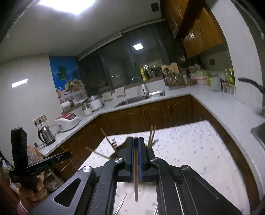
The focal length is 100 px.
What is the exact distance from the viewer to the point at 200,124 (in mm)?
543

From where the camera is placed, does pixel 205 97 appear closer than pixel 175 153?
No

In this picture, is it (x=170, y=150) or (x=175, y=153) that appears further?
(x=170, y=150)

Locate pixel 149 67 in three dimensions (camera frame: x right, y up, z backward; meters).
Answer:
(0.270, 0.868, -1.783)

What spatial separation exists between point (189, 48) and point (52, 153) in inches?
89.10

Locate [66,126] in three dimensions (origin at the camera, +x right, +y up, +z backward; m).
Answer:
(-0.914, -0.176, -1.132)

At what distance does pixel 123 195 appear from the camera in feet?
0.940

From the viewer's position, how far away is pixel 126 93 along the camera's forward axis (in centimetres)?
195.6

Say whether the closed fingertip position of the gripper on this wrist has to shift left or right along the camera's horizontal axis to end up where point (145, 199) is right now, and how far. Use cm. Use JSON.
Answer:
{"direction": "right", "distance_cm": 3.6}

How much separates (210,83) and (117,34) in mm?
1975

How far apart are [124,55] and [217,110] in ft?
6.430

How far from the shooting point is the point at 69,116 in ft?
3.863

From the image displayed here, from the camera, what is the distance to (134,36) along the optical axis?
165.3 centimetres

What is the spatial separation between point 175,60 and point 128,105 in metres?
1.219

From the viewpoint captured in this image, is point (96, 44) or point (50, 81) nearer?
point (50, 81)

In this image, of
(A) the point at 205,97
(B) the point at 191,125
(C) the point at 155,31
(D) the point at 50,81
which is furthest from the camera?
(C) the point at 155,31

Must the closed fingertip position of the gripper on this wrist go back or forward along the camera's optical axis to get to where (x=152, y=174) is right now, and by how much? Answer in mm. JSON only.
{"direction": "back", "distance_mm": 66}

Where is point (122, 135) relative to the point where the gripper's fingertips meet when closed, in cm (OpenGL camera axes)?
(-8.9, -13.0, -61.9)

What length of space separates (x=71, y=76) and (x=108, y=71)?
893 millimetres

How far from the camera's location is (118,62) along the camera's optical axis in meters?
1.948

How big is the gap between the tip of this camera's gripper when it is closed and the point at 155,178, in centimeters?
6.9

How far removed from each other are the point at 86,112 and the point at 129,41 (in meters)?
1.642

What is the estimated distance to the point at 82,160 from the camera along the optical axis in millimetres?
1108

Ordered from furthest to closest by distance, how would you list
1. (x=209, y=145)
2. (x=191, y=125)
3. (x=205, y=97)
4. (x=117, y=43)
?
(x=117, y=43) → (x=205, y=97) → (x=191, y=125) → (x=209, y=145)

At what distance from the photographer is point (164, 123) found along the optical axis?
4.561ft

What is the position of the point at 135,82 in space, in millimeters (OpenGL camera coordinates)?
(16, 582, -1861)

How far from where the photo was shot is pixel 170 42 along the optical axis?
1526 millimetres
